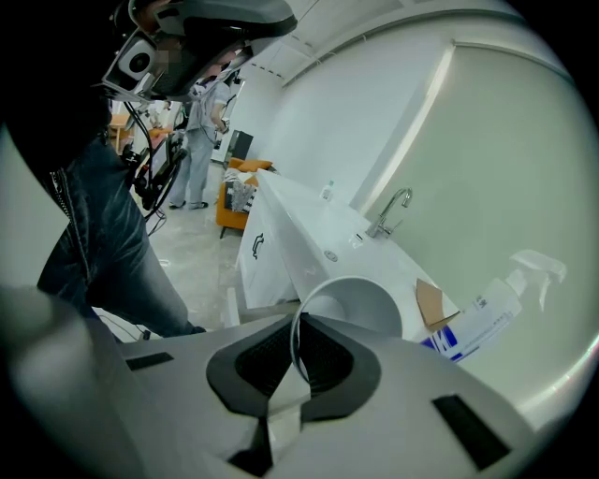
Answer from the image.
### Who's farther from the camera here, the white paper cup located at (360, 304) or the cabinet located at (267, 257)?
The cabinet.

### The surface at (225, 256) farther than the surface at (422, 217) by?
538 mm.

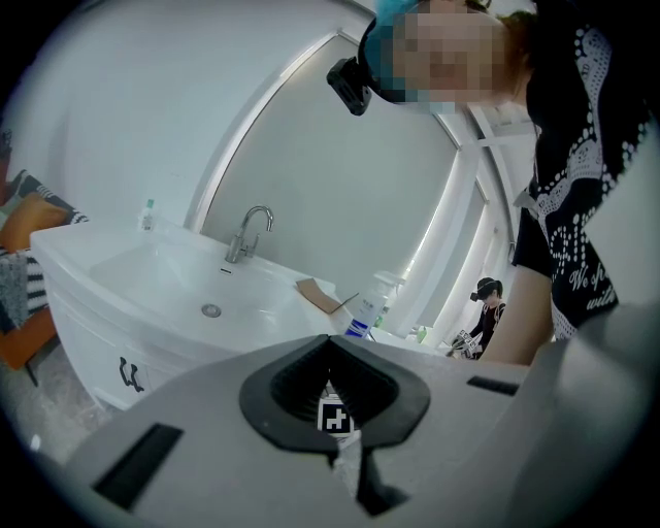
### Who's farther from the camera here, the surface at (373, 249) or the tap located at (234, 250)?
The surface at (373, 249).

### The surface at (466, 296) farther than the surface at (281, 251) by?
711 mm.

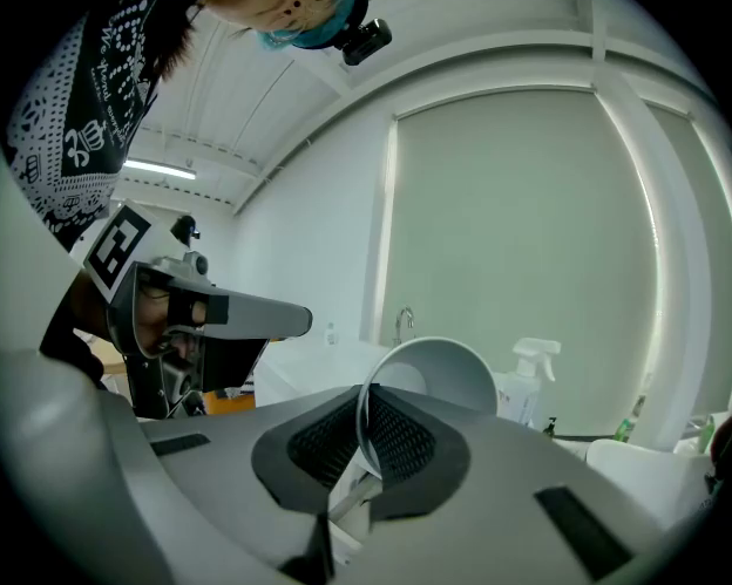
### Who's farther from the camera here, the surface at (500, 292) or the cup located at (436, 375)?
The surface at (500, 292).

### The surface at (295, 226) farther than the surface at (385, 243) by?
451 mm.

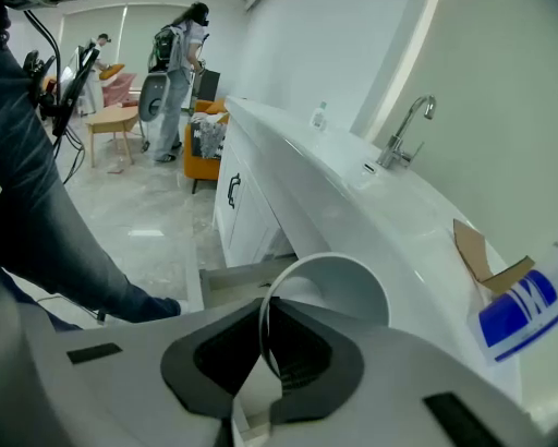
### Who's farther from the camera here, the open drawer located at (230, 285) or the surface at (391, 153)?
The surface at (391, 153).

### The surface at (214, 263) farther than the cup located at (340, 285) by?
764 mm.

